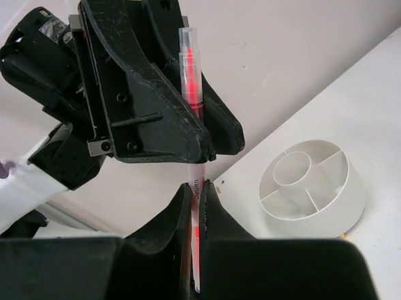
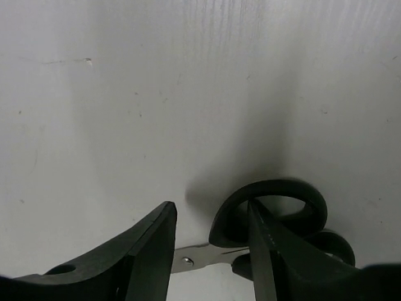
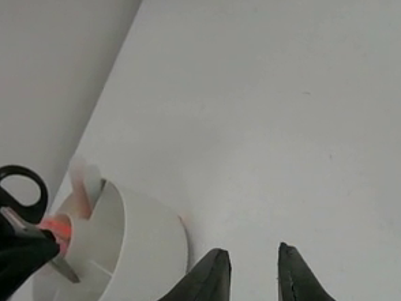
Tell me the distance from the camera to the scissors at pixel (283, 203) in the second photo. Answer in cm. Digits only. 14.2
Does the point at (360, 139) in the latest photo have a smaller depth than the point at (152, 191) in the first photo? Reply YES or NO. YES.
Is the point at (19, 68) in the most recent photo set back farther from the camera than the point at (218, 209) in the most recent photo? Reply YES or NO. YES.
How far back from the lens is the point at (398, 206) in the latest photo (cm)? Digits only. 39.5
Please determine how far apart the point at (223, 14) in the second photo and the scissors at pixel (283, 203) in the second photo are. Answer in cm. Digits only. 8.2
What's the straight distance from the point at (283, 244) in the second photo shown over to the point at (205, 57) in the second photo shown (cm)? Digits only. 7.2
